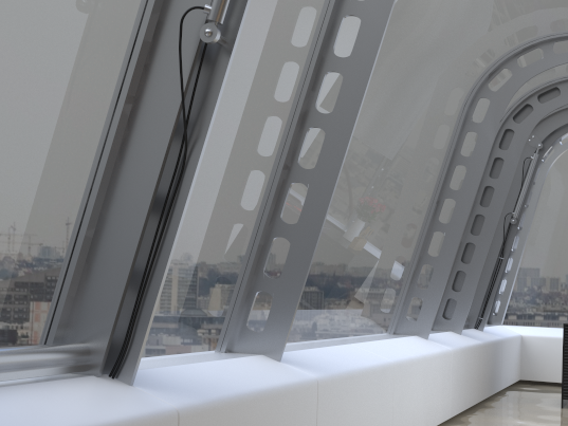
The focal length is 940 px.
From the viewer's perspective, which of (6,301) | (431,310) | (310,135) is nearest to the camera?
(6,301)

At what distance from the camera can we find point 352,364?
5527mm

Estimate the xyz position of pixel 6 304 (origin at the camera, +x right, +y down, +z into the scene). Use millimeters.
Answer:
(-934, 310, 3101)

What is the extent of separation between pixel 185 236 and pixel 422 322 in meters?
4.34

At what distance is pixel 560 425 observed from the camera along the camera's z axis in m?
8.26

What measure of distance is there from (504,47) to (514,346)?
4991 millimetres

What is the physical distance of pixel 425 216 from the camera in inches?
315

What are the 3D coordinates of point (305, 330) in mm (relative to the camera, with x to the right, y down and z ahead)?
(135, 756, 6029)

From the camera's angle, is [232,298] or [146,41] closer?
[146,41]

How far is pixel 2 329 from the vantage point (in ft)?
10.2

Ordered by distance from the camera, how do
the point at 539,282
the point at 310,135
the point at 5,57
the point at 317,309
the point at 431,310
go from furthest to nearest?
1. the point at 539,282
2. the point at 431,310
3. the point at 317,309
4. the point at 310,135
5. the point at 5,57

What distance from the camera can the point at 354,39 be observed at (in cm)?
531

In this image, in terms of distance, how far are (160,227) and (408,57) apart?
3340mm

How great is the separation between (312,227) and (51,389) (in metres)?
2.08

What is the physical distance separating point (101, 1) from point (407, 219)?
15.5 ft

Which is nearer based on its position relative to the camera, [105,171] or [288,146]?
[105,171]

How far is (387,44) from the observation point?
19.1 feet

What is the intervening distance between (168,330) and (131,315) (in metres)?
0.89

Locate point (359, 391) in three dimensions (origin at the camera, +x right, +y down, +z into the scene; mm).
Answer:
(432, 1032, 5417)

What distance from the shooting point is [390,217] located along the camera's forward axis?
23.1ft

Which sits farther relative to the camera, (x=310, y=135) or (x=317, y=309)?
(x=317, y=309)

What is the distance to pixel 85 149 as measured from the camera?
326cm

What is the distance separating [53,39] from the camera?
116 inches
